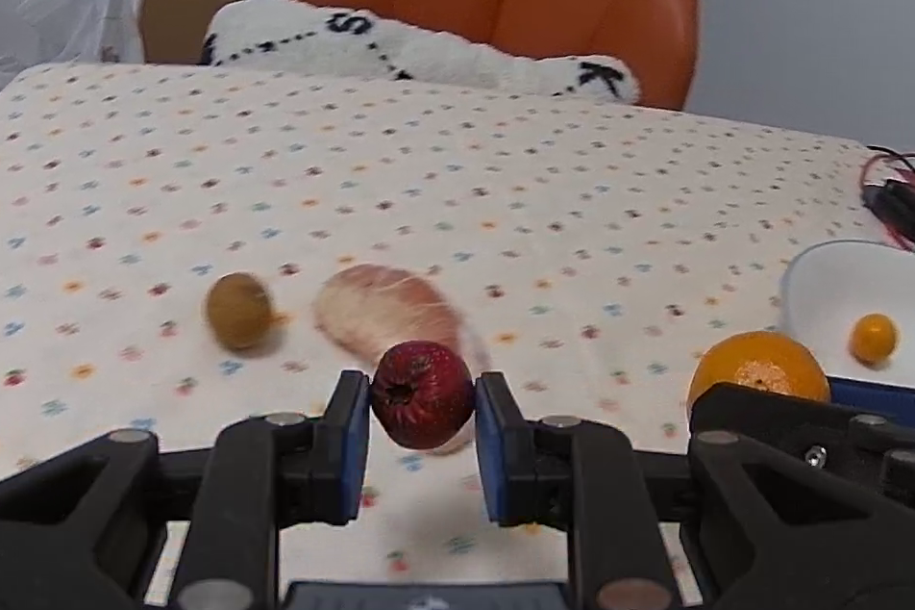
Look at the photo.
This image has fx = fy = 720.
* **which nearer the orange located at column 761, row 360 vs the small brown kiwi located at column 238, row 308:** the orange
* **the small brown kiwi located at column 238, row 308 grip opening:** 2.4 centimetres
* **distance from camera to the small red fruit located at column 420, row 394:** 15.0 centimetres
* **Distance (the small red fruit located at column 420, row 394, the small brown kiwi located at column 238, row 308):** 11.7 centimetres
